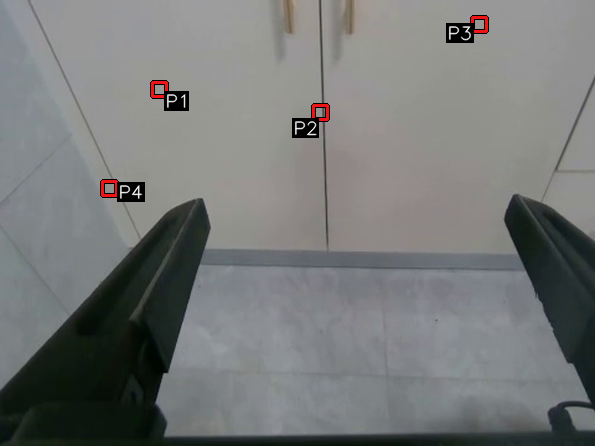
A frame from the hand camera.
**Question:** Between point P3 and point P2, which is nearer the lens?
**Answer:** point P3

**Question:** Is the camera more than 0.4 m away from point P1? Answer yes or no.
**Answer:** yes

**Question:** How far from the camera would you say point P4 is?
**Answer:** 0.811 m

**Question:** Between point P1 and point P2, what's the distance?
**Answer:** 0.259 m

